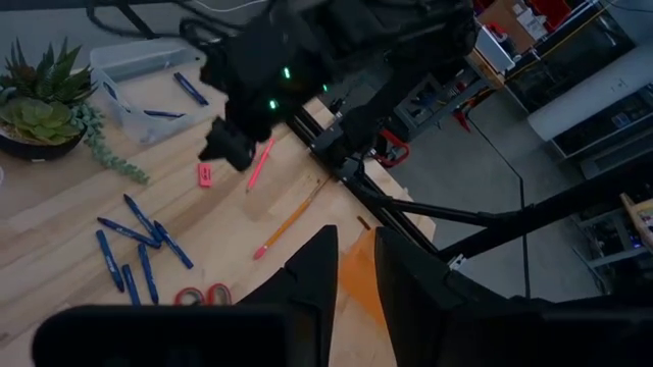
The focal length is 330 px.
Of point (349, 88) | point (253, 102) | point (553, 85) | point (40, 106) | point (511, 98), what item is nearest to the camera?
point (253, 102)

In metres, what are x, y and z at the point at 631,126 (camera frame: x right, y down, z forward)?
(4.825, -0.949, 5.214)

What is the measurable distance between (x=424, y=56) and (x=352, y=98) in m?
2.17

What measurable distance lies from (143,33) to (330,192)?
179.0cm

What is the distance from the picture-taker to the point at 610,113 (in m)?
5.31

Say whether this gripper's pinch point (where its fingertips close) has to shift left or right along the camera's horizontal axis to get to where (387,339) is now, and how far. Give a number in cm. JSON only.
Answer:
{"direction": "right", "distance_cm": 10.5}

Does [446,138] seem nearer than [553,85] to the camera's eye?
Yes

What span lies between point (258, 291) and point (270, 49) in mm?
288

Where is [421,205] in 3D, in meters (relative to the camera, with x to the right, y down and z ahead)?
(0.213, 0.043, 0.754)

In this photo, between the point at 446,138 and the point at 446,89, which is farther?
the point at 446,138

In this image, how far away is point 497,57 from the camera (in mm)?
1991

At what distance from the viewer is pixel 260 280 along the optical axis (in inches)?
21.43

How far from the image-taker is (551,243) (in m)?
4.20

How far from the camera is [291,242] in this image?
0.62 m

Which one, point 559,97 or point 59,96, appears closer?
point 59,96

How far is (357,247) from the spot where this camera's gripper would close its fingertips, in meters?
0.62

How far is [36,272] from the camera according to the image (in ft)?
1.23

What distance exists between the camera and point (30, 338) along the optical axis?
13.61 inches

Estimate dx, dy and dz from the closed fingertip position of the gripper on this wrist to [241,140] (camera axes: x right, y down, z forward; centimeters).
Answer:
(-10.4, -6.9, 24.5)

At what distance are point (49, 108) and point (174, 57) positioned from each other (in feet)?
0.98

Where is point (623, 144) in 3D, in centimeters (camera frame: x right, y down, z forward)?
(485.3, -69.3, 536.9)

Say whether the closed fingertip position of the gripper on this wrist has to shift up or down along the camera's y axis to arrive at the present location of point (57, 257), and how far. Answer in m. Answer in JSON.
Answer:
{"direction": "down", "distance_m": 0.066}

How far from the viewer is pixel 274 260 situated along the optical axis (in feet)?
1.90

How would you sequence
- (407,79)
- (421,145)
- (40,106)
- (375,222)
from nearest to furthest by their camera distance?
1. (40,106)
2. (407,79)
3. (375,222)
4. (421,145)

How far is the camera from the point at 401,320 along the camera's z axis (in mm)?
79

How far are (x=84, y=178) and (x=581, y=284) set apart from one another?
5.20 metres

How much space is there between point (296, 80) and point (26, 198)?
0.37 metres
